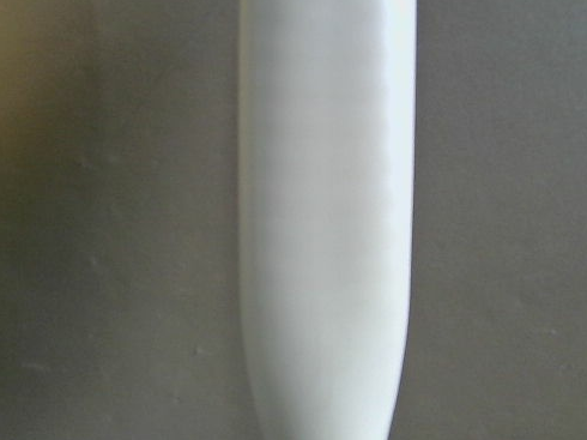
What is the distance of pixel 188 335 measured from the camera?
235 millimetres

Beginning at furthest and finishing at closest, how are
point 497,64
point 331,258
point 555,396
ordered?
point 555,396
point 497,64
point 331,258

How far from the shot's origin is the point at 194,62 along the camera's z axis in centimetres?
21.2

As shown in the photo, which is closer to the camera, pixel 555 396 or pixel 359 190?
pixel 359 190

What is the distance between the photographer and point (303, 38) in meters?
0.107

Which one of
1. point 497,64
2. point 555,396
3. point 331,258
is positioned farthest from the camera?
point 555,396

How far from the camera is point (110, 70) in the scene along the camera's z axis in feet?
0.701

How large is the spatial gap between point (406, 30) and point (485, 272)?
5.43 inches

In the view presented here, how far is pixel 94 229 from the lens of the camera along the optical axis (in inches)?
8.94

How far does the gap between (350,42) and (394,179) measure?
0.028 m

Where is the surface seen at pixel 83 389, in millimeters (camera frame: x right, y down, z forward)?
(-92, 74, 241)

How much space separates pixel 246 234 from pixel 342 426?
0.136 feet

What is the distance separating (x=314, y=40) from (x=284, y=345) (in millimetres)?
60

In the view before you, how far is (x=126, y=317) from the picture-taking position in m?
0.234

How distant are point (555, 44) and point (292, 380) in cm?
16.8

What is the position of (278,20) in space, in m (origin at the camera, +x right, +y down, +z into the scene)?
(-0.003, -0.039, 0.108)

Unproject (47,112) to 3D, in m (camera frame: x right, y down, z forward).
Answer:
(-0.099, -0.043, 0.218)

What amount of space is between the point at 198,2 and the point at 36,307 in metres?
0.144

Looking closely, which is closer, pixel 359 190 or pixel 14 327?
pixel 359 190

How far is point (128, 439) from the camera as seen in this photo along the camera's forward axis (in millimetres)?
246

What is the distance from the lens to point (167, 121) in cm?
21.7

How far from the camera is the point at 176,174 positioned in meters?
0.221

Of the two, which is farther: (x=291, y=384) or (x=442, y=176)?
(x=442, y=176)
